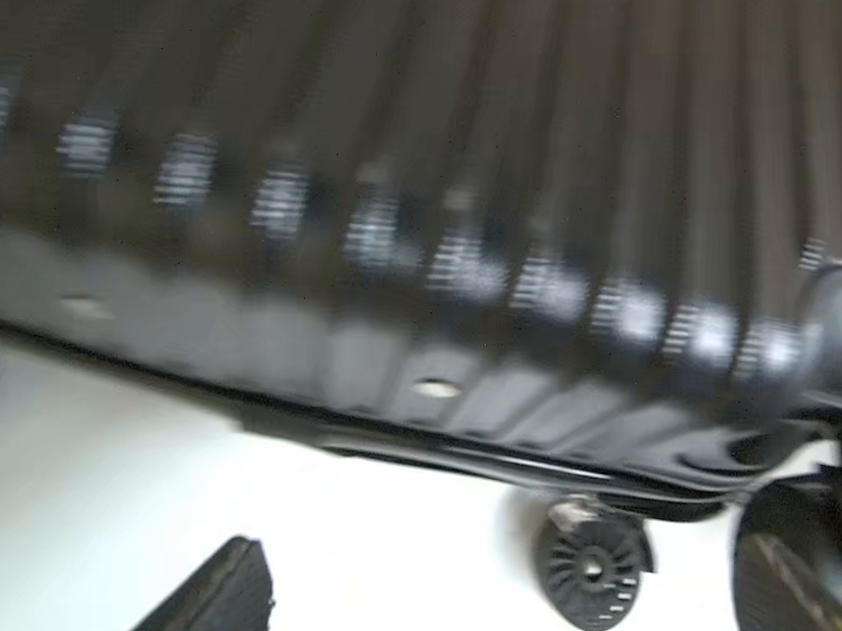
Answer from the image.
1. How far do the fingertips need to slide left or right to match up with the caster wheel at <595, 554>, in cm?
4.8cm right
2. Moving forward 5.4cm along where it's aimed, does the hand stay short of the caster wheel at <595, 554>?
yes
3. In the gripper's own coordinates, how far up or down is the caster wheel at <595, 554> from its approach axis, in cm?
17.1cm down
